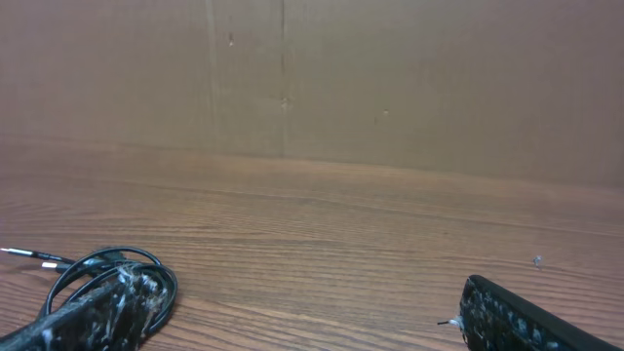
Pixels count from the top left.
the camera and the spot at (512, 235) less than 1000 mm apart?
Yes.
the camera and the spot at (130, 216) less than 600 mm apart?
Yes.
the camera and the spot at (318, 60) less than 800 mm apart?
Yes.
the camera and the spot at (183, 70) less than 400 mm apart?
No.
